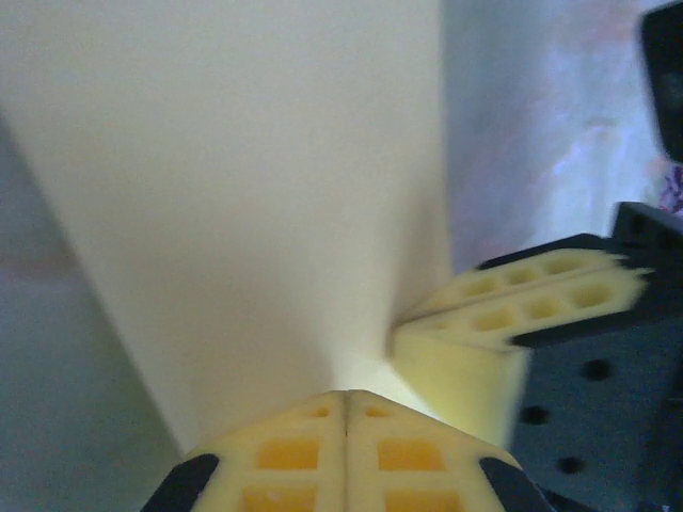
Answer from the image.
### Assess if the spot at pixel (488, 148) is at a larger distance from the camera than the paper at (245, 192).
yes

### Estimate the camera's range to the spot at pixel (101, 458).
around 6.8 centimeters

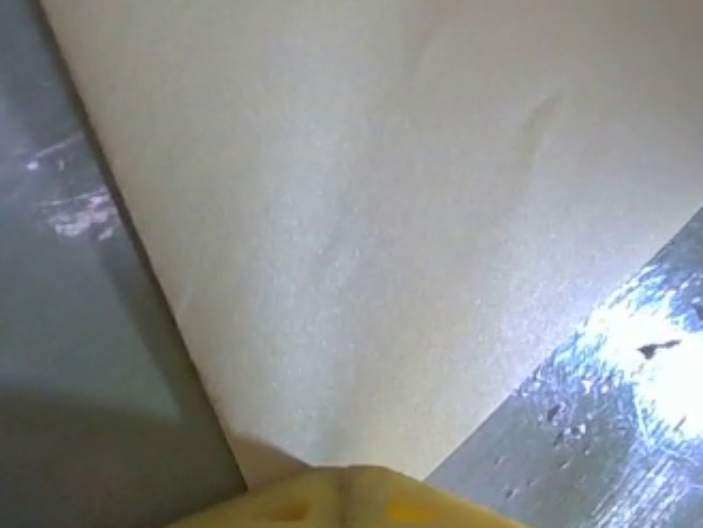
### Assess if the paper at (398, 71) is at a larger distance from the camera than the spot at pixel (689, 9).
no

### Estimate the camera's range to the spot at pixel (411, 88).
around 8.1 centimeters

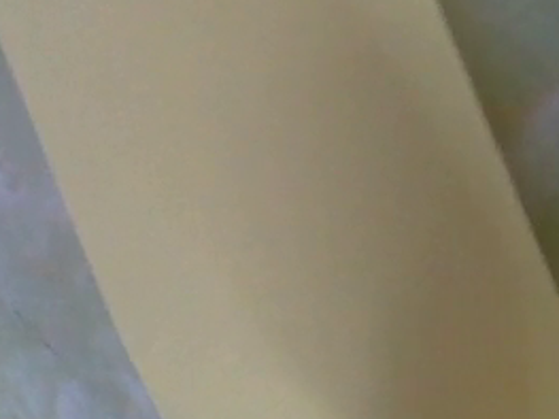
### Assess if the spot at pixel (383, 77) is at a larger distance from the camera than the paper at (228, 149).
no

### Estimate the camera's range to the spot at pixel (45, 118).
around 15.3 centimeters

